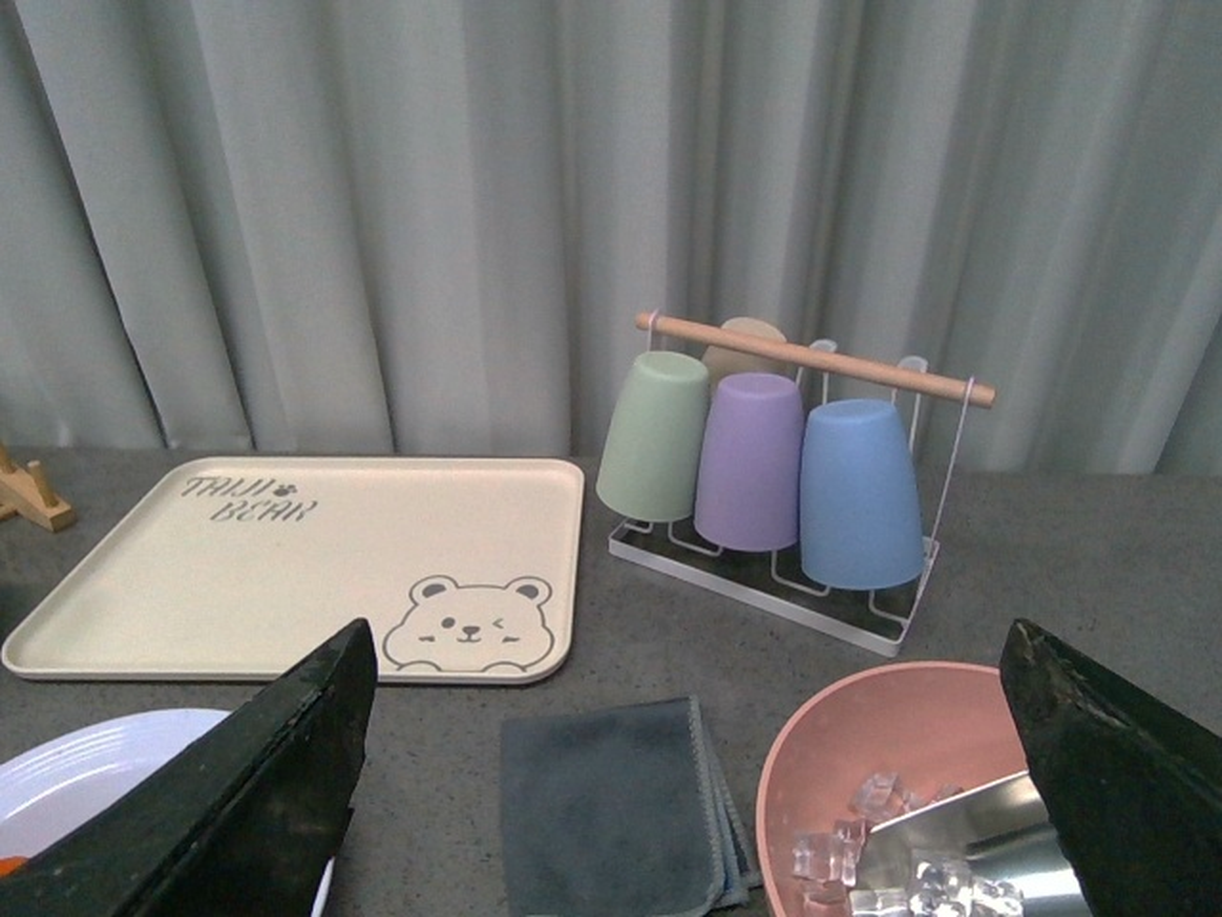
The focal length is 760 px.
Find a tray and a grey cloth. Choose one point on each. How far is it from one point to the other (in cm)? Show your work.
Tray: at (243, 558), depth: about 60.4 cm
Grey cloth: at (621, 826), depth: about 39.5 cm
Gap in the image plane: about 32.0 cm
Depth gap = 60.4 - 39.5 = 20.9 cm
Total distance = sqrt(gap in the image plane^2 + depth gap^2) = sqrt(32.0^2 + 20.9^2) = 38.2 cm
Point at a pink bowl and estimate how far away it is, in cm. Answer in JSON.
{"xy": [927, 721], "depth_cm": 38.0}
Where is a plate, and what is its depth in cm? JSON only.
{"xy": [58, 784], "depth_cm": 39.4}
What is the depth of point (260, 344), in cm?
70.7
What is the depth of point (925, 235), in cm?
64.0
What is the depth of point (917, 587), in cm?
55.9
